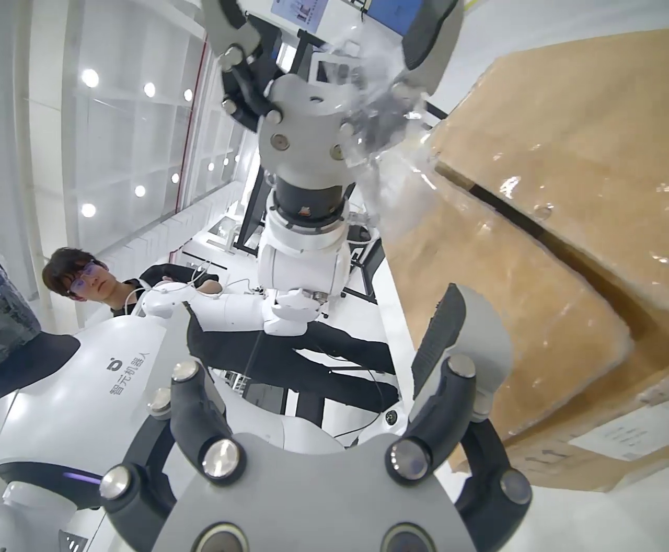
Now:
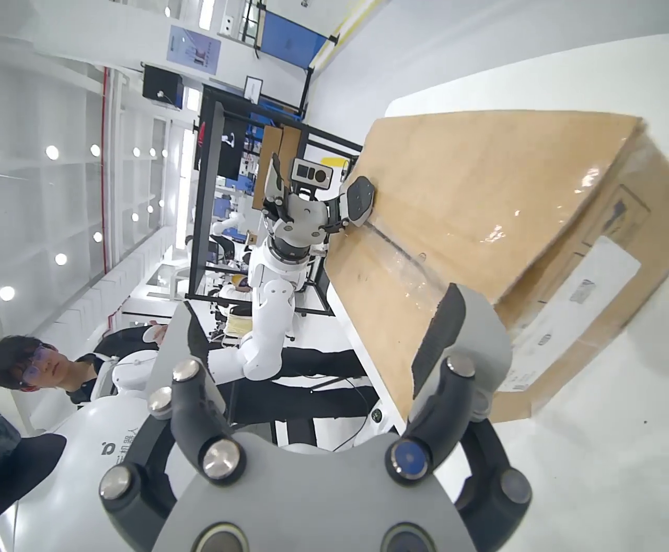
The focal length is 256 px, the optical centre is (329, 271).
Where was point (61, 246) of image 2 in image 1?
[143, 179]
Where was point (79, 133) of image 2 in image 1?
[177, 75]
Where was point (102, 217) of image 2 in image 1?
[183, 160]
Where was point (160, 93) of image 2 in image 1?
hidden
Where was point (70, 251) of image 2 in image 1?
[149, 185]
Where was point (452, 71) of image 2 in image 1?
hidden
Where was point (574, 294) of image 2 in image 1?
out of view
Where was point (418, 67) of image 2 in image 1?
hidden
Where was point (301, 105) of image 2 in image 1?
hidden
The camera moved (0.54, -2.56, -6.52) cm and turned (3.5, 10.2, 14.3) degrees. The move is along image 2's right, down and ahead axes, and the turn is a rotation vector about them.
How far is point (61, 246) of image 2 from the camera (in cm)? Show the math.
In image 1: (143, 179)
Lens distortion: too large to triangulate
Depth: about 342.8 cm
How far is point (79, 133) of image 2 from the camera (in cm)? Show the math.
In image 1: (177, 75)
Lens distortion: too large to triangulate
Depth: about 339.4 cm
